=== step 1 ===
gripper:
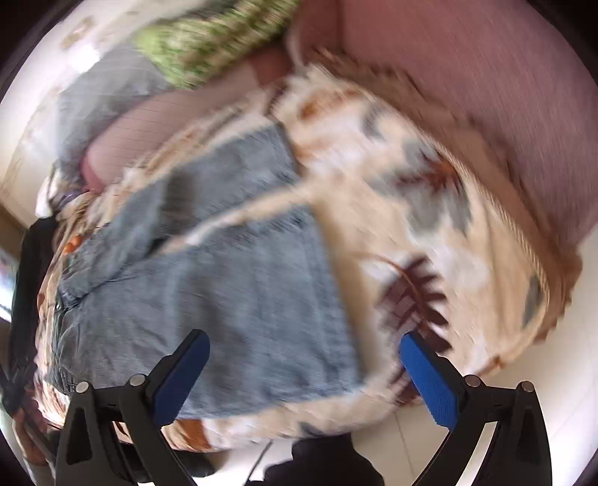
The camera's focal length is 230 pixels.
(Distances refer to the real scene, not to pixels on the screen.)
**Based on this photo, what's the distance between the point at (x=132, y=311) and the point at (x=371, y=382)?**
9.5 inches

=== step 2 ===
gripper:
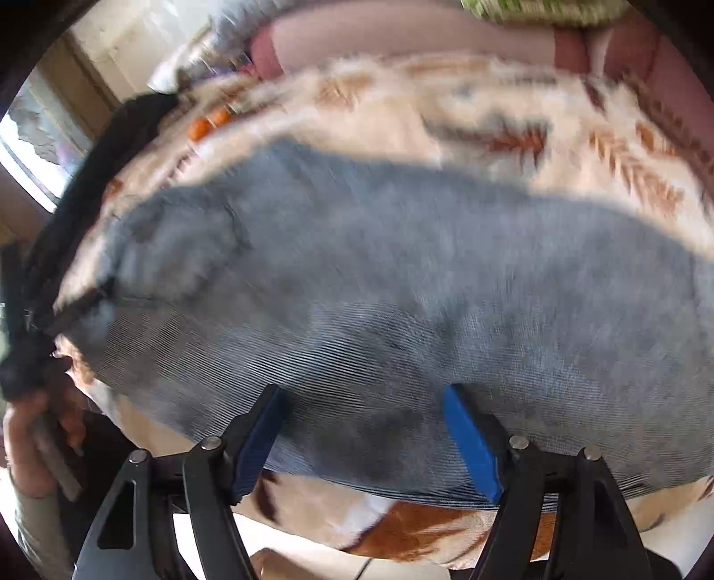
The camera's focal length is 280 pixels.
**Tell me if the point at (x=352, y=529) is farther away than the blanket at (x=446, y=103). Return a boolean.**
false

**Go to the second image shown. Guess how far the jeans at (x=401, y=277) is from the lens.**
5.0 inches

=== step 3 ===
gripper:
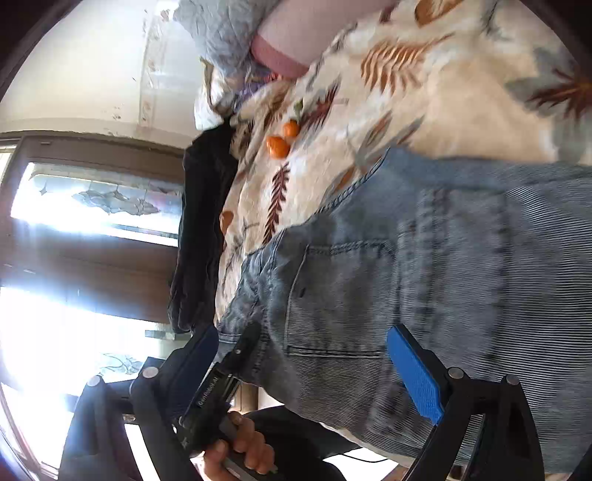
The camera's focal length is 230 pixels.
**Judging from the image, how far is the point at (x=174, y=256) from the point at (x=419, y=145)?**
46.1 inches

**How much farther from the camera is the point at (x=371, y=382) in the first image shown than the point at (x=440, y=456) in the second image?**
1.3 inches

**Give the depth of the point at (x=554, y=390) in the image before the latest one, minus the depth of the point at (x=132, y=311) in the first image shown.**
-4.1 inches

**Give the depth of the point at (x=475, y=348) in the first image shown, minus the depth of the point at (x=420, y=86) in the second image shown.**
-4.6 inches

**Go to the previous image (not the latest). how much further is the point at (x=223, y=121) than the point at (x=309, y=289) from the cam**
7.7 inches

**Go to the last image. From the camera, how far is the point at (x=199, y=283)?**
23.5 inches

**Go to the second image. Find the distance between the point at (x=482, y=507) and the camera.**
3.4 inches

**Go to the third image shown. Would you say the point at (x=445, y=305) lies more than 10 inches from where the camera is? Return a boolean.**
false

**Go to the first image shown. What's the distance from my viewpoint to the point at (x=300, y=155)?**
10.2 inches

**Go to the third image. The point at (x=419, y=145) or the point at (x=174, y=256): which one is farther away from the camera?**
the point at (x=174, y=256)

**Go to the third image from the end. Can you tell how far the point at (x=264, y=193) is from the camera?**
9.3 inches

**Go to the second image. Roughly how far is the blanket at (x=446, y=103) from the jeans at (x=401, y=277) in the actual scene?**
9.4 inches

